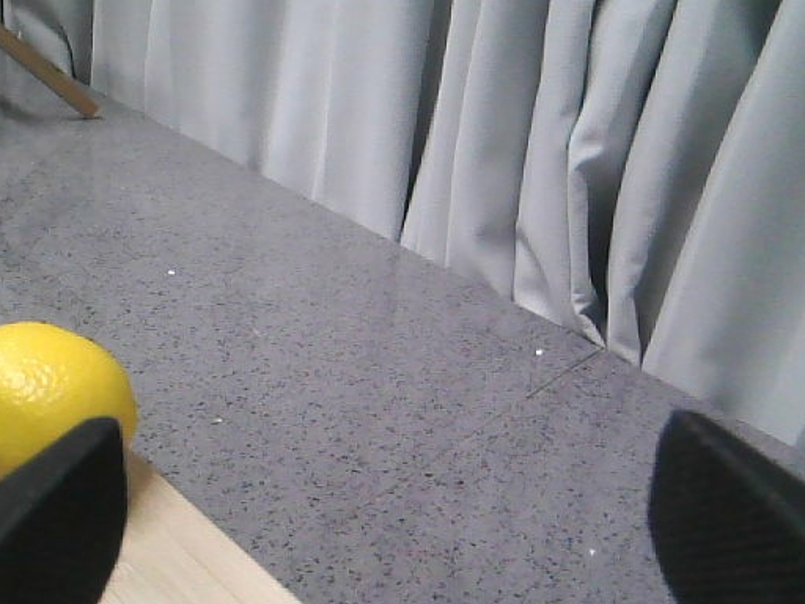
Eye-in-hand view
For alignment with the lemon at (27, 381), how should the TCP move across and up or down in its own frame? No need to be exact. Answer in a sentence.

The alignment correction needed for the lemon at (27, 381) in the gripper's frame is 14 cm left and 8 cm down.

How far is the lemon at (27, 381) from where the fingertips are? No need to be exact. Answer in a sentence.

The separation between the fingertips and the lemon at (27, 381) measures 23 cm.

